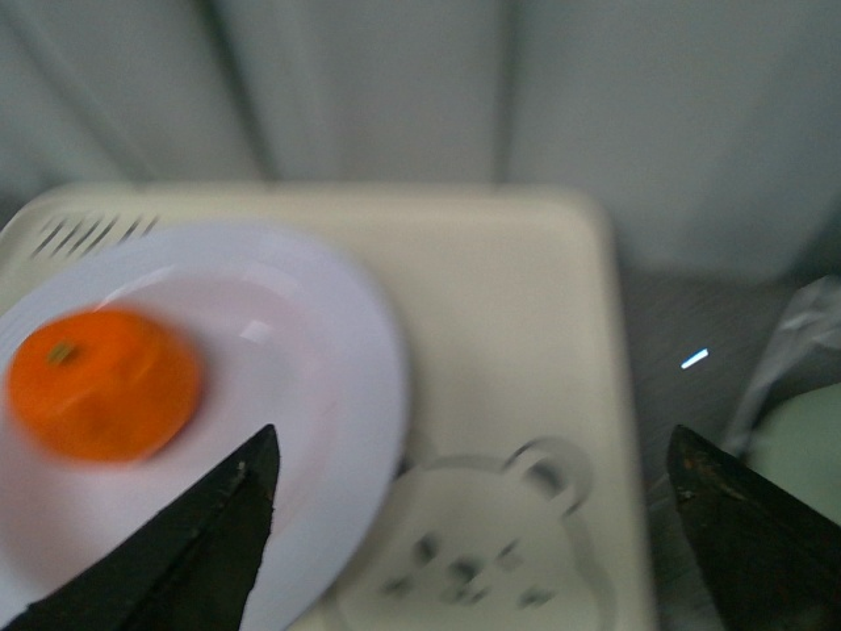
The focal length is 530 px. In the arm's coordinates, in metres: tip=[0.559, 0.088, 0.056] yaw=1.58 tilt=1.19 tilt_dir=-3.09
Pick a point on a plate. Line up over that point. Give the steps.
Plate: at (296, 331)
Going straight down, the gripper lands at: (474, 587)
Offset right in the image ≈ -0.088 m
Offset up in the image ≈ 0.122 m
Image right, in the arm's axes = (cos(yaw), sin(yaw)) = (cos(1.58), sin(1.58)) = (-0.009, 1.000)
Image up, in the arm's axes = (-sin(yaw), cos(yaw)) = (-1.000, -0.009)
Move = offset right × image right + offset up × image up = -0.088 × (-0.009, 1.000) + 0.122 × (-1.000, -0.009) = (-0.121, -0.089) m
Goal = tip + move = (0.559, 0.088) + (-0.121, -0.089) = (0.438, -0.001) m
Distance to move = √((-0.121)² + (-0.089)²) = 0.150 m
Lined up before moving (within 0.02 m)? 0.150 ≥ 0.02, so no
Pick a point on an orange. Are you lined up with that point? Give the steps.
Orange: at (103, 384)
Going straight down, the gripper lands at: (474, 587)
Offset right in the image ≈ -0.143 m
Offset up in the image ≈ 0.062 m
Image right, in the arm's axes = (cos(yaw), sin(yaw)) = (cos(1.58), sin(1.58)) = (-0.009, 1.000)
Image up, in the arm's axes = (-sin(yaw), cos(yaw)) = (-1.000, -0.009)
Move = offset right × image right + offset up × image up = -0.143 × (-0.009, 1.000) + 0.062 × (-1.000, -0.009) = (-0.061, -0.144) m
Goal = tip + move = (0.559, 0.088) + (-0.061, -0.144) = (0.498, -0.056) m
Distance to move = √((-0.061)² + (-0.144)²) = 0.156 m
Lined up (within 0.02 m)? 0.156 ≥ 0.02, so no
